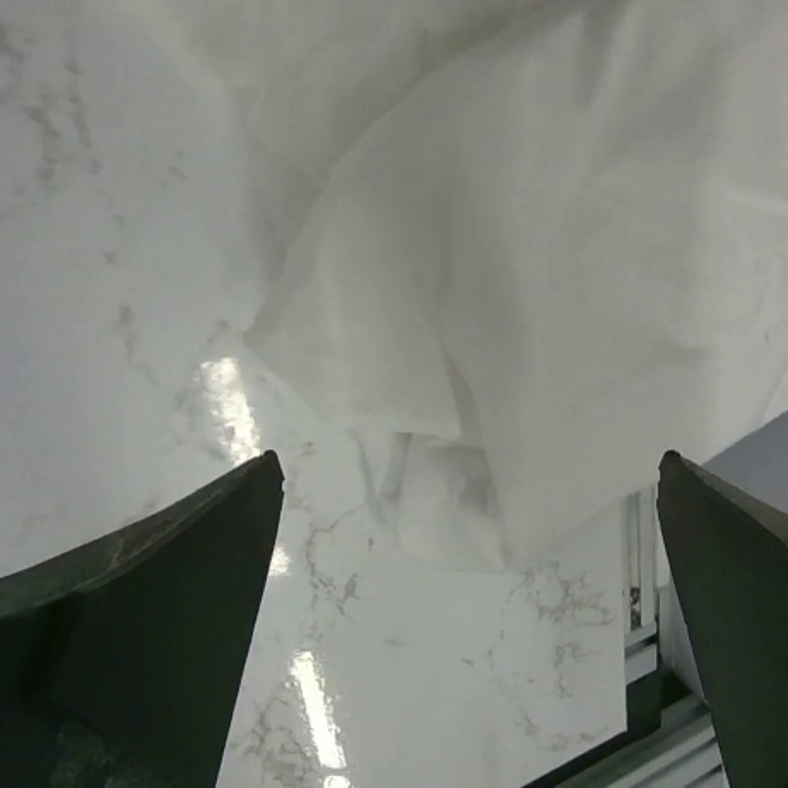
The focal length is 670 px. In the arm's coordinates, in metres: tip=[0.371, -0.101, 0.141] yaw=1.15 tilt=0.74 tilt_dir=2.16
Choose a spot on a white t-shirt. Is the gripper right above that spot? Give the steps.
White t-shirt: at (597, 224)
Going straight down, the gripper lands at: (352, 379)
Error right in the picture ≈ 0.072 m
Error up in the picture ≈ 0.051 m
Picture right, in the arm's axes = (cos(yaw), sin(yaw)) = (cos(1.15), sin(1.15)) = (0.408, 0.913)
Picture up, in the arm's axes = (-sin(yaw), cos(yaw)) = (-0.913, 0.408)
Move = error right × picture right + error up × picture up = 0.072 × (0.408, 0.913) + 0.051 × (-0.913, 0.408) = (-0.017, 0.087) m
Goal = tip + move = (0.371, -0.101) + (-0.017, 0.087) = (0.354, -0.014) m
Distance to move = √((-0.017)² + 0.087²) = 0.089 m
Lined up (within 0.02 m)? 0.089 ≥ 0.02, so no
